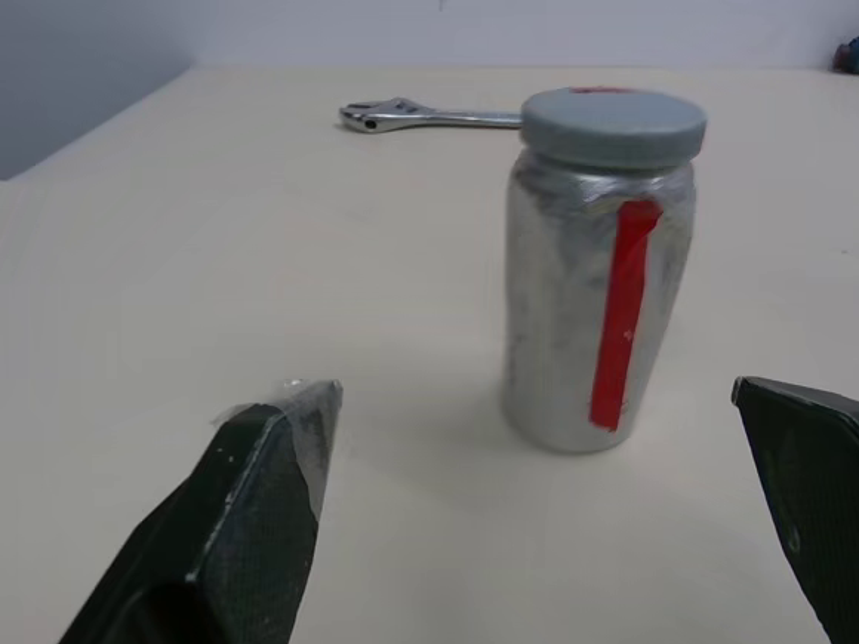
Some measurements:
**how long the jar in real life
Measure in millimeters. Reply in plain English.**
End to end, the jar spans about 112 mm.

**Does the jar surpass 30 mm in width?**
Yes

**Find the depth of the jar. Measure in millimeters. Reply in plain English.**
Relative to the camera, the jar sits at a depth of 161 mm.

